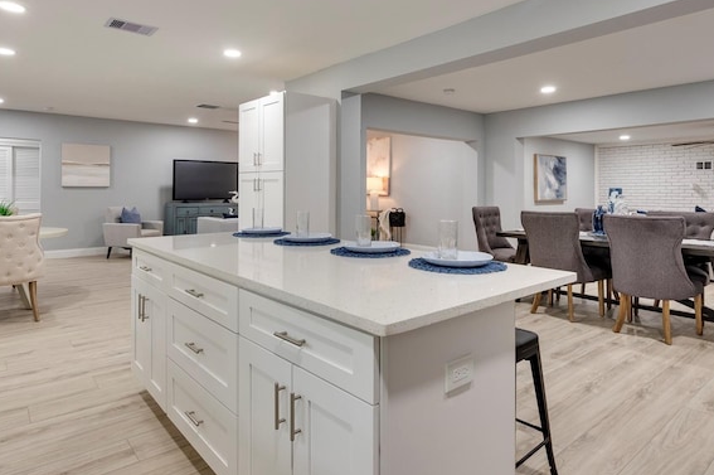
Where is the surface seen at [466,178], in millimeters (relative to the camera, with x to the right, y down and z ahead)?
(1687, -911, 7340)

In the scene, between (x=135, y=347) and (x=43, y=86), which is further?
(x=43, y=86)

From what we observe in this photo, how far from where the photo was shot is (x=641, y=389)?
8.90 feet

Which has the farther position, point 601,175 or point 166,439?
point 601,175

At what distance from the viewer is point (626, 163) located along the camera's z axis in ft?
32.1

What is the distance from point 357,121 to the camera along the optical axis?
469cm

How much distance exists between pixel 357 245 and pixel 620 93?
17.1ft

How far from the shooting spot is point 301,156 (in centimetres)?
459

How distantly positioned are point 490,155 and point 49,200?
23.5 ft

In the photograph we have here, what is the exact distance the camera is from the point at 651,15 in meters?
2.71

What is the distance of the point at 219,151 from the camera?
31.7 feet

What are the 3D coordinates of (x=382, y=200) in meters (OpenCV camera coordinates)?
(0.51, -0.74, 9.68)

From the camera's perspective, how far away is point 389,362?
1045mm

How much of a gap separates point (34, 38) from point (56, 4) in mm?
922

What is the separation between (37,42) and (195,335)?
11.9ft

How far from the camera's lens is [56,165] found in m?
7.79

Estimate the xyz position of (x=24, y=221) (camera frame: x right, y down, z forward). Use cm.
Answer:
(-274, -13, 387)

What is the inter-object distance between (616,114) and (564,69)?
5.21 ft

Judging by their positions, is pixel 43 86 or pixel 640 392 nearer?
pixel 640 392

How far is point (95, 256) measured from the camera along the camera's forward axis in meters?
8.03

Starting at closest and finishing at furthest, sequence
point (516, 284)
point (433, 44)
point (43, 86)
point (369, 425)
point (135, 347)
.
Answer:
point (369, 425), point (516, 284), point (135, 347), point (433, 44), point (43, 86)

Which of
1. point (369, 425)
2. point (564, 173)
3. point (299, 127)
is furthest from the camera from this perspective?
point (564, 173)

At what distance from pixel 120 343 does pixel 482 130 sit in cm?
581
